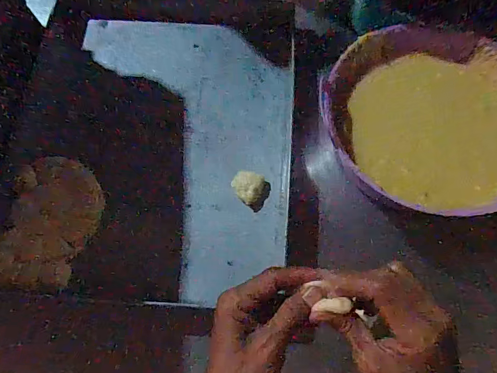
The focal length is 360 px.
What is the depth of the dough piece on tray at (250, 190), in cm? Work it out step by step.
Endpoints: (230, 184), (266, 184)
Real span ~ 5.5 cm
Apparent span = 266 - 230 = 36 px
Distance from the camera = focal length * real span / apparent span = 360 * 5.5 / 36 = 55.0 cm
